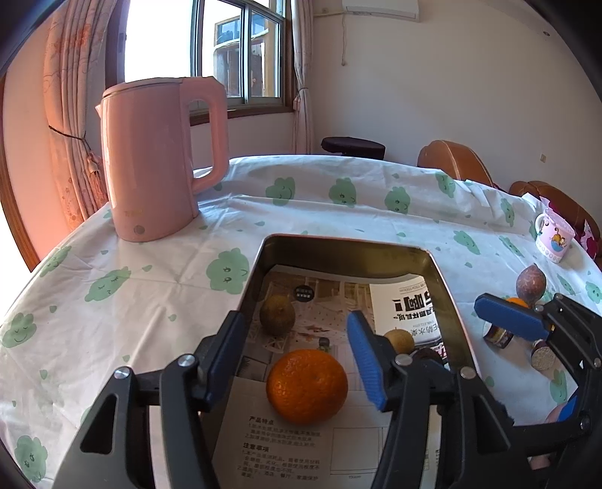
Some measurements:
How far does the camera sit from point (341, 91)? Use m. Roughly is fine. Digits only.
1.9
What's the z-distance of point (251, 83) from the camera? Use m. Roughly is fine. Digits only.
1.5
Point (307, 205) and point (480, 176): which one is nearer to the camera?
point (307, 205)
Compare the depth of point (327, 152) and point (193, 122); which is closer to the camera?
point (193, 122)
